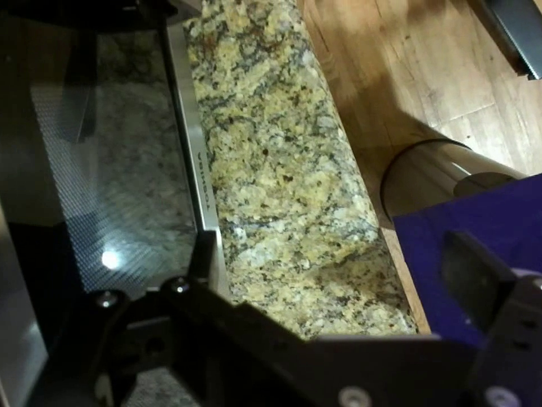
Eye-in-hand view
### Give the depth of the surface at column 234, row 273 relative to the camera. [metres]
Somewhere near 0.420 m.

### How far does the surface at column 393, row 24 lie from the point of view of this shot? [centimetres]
The camera is 112.0 cm from the surface at column 393, row 24.

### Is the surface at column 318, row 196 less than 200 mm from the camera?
No.

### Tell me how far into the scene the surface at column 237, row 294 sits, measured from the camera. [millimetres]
426 mm or so.

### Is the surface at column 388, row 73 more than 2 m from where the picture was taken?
No.

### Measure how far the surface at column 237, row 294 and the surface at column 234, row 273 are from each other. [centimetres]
About 2.4 cm.

